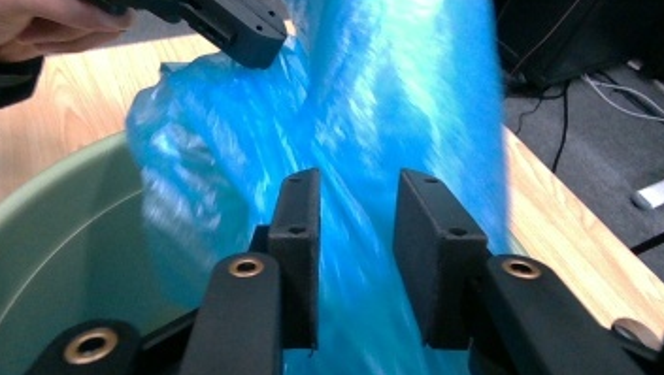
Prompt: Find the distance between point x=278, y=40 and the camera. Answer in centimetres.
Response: 17.3 centimetres

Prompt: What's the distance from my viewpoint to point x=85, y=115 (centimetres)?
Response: 42.3 centimetres

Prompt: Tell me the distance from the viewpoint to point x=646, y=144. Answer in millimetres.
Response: 1586 millimetres

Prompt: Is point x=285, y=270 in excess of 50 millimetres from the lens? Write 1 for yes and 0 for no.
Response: 1

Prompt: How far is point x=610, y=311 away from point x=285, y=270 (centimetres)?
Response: 43.2 centimetres

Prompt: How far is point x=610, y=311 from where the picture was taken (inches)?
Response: 15.5 inches

